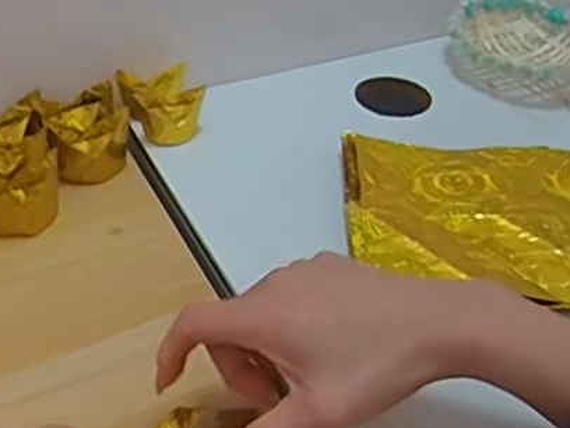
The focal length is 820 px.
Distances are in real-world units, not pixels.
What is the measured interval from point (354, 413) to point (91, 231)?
0.807ft

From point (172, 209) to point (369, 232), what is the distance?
130 millimetres

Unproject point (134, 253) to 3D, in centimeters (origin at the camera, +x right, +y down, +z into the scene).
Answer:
(-9.2, 2.4, 50.5)

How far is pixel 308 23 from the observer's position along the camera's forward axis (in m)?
0.835

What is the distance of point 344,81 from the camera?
0.642 m

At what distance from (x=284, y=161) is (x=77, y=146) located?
0.481 ft

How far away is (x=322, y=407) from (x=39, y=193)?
256 millimetres

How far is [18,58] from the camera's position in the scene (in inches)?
24.18

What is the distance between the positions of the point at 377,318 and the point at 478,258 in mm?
149

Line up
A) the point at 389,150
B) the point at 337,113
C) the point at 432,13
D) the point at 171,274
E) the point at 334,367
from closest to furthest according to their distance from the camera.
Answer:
the point at 334,367 → the point at 171,274 → the point at 389,150 → the point at 337,113 → the point at 432,13

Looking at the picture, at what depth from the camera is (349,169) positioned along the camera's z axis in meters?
0.533

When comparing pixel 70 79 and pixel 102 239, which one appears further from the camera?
pixel 70 79

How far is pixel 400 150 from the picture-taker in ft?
1.829

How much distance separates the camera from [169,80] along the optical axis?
603mm

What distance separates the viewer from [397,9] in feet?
2.530

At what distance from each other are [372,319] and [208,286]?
0.498ft

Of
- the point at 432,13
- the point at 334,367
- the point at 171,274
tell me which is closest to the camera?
the point at 334,367

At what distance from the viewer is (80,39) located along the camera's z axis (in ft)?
2.017

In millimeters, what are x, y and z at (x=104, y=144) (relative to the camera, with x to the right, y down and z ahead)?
(-123, -47, 557)

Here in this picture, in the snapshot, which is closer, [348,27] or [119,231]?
[119,231]

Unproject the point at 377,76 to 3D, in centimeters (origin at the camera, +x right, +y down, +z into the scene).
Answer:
(7.7, -11.4, 67.4)

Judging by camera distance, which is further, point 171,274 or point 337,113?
point 337,113

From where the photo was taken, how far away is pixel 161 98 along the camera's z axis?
0.595 m
